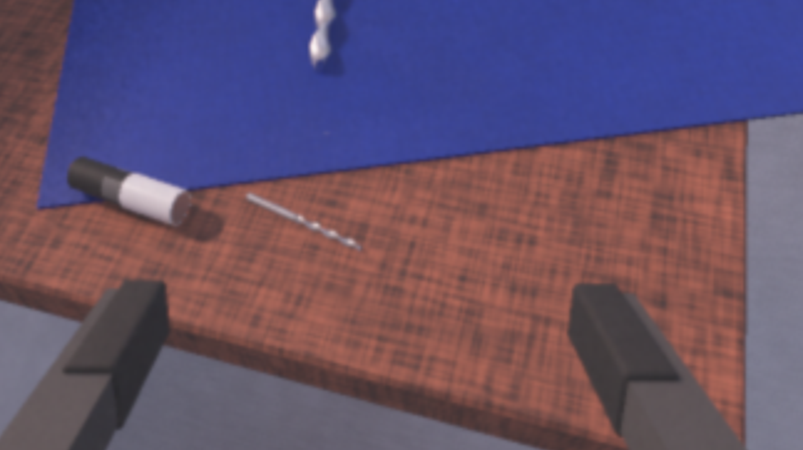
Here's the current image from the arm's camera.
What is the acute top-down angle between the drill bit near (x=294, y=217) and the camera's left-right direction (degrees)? 28
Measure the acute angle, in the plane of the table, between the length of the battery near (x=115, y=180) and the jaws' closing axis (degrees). 23
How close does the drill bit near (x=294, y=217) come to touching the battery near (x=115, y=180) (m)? 0.022
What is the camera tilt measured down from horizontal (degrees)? 57
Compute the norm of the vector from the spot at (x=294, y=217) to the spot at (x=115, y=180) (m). 0.072
